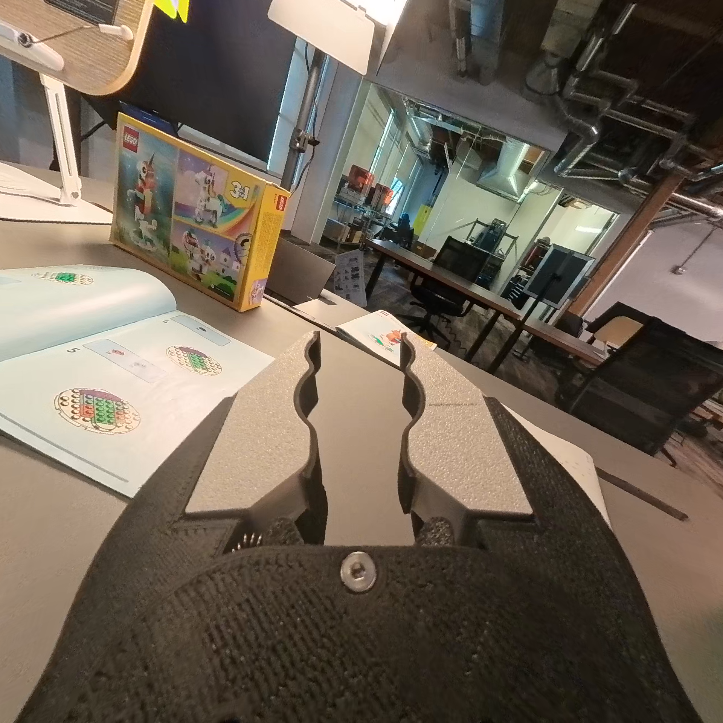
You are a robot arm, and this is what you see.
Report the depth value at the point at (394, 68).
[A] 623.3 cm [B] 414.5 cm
[B] 414.5 cm
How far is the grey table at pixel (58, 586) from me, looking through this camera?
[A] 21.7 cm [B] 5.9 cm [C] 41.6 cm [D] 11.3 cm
[D] 11.3 cm
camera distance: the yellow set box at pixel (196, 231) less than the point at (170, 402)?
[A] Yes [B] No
[B] No
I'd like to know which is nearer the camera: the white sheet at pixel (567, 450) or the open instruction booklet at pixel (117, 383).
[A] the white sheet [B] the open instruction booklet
[B] the open instruction booklet
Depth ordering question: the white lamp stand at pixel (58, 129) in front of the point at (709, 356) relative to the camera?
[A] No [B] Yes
[B] Yes
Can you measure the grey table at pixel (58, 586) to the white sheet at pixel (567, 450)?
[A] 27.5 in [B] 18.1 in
[B] 18.1 in
